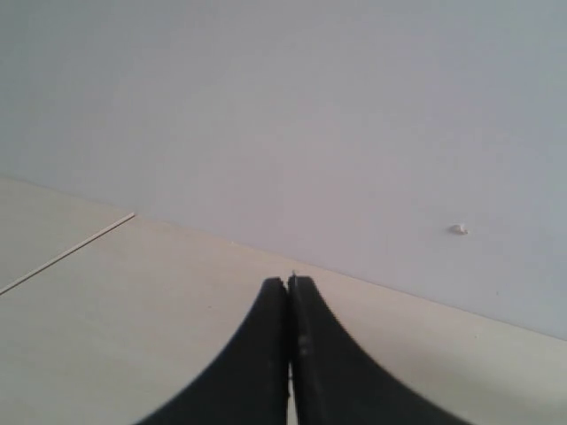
Estimate depth: the grey wall at (310, 106). (Unit: meters) Tell me briefly. The grey wall at (310, 106) sits about 0.611 metres away.
Please determine how far apart the grey wall at (310, 106) and the spot at pixel (356, 140) are. (Unit: meters) Tell me briefly. Roughly 0.080 metres.
Could you estimate how far the spot at pixel (230, 375) is from the camera (meters)? Tell me briefly. I'd say 0.073 metres.
what depth is the spot at pixel (300, 66) at
(Unit: meters) Tell me briefly. Its depth is about 0.593 metres.
How far apart are the spot at pixel (297, 86) and the spot at pixel (542, 396) in real space, point to point (meters)? Tell me briefly. 0.488 metres or so.
What's the z-distance of the spot at pixel (356, 140) from the camera (meters)? Tell me briefly. Around 0.614 metres.
